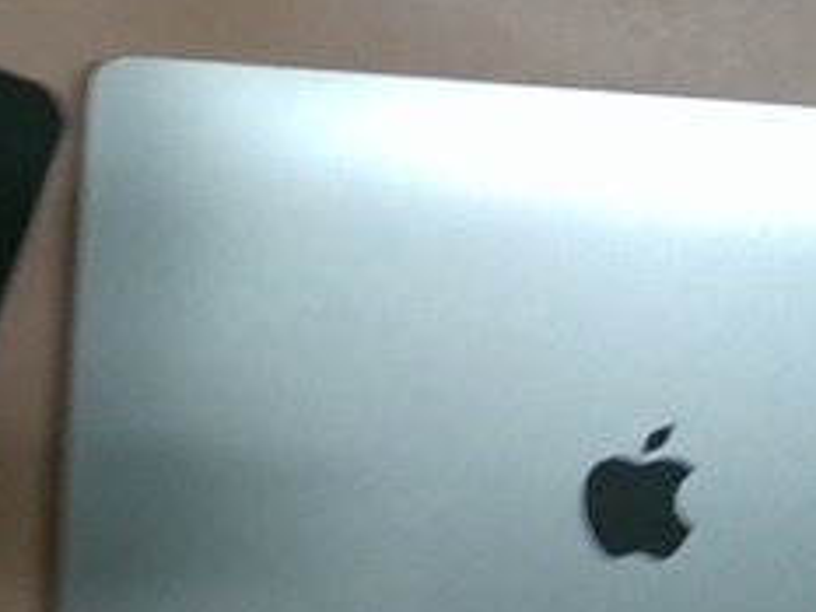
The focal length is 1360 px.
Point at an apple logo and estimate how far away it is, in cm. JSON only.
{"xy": [635, 515], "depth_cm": 36.7}
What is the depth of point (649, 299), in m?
0.363
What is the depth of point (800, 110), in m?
0.361
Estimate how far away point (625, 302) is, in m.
0.363
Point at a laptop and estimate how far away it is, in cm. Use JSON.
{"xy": [488, 389], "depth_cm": 36.4}
